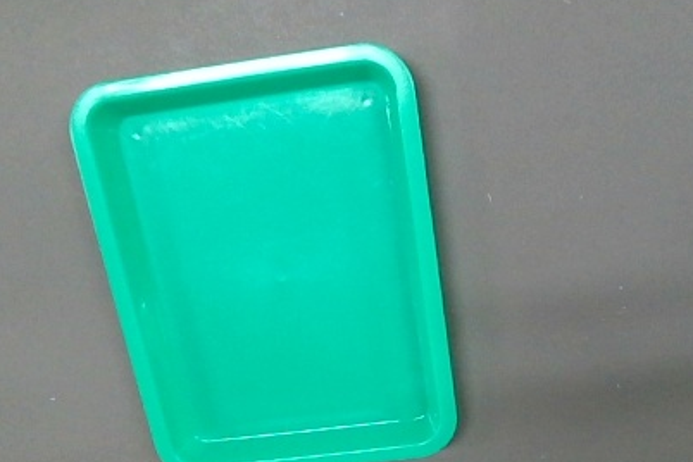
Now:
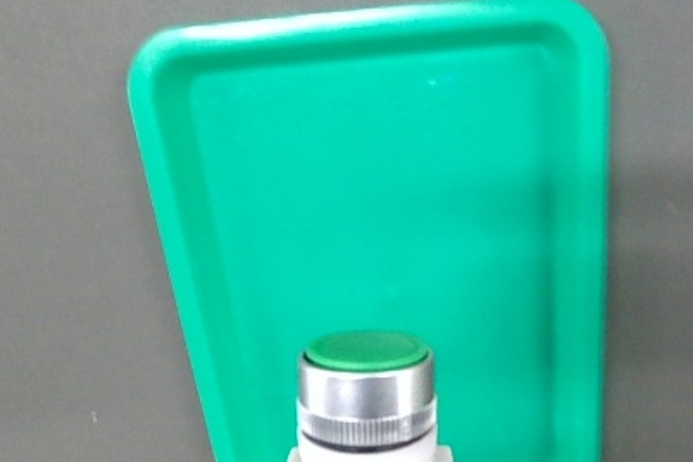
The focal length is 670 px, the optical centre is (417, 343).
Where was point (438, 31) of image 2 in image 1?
[293, 75]
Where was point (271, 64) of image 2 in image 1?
[177, 106]
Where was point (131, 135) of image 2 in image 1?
[76, 165]
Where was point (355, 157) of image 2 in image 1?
[245, 172]
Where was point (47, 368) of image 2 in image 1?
[13, 357]
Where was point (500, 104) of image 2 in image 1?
[349, 126]
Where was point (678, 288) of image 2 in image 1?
[504, 261]
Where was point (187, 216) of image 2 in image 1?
[117, 222]
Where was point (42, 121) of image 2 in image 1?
[8, 158]
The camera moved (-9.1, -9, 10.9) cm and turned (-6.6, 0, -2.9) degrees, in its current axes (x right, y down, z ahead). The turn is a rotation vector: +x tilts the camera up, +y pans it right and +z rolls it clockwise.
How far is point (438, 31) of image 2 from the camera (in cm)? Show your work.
In image 1: (293, 75)
Lens distortion: small
Corrected for the turn = (293, 75) rotated by (6.6, 0, 2.9) degrees = (303, -26)
Parallax in x = 303 - 438 = -135 px
Pixels from centre = 303 - 417 = -114 px
Depth = (focal length * move right - pixels from centre * move ahead) / parallax = (670 * (-9.1) - (-114) * 10.9) / (-135) = (-6097 - (-1242.6)) / (-135) = -4854.4 / (-135) = 36.0 cm
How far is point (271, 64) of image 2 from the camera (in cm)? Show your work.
In image 1: (177, 106)
Lens distortion: small
Corrected for the turn = (177, 106) rotated by (6.6, 0, 2.9) degrees = (180, 2)
Parallax in x = 180 - 271 = -91 px
Pixels from centre = 180 - 417 = -237 px
Depth = (focal length * move right - pixels from centre * move ahead) / parallax = (670 * (-9.1) - (-237) * 10.9) / (-91) = (-6097 - (-2583.3)) / (-91) = -3513.7 / (-91) = 38.6 cm
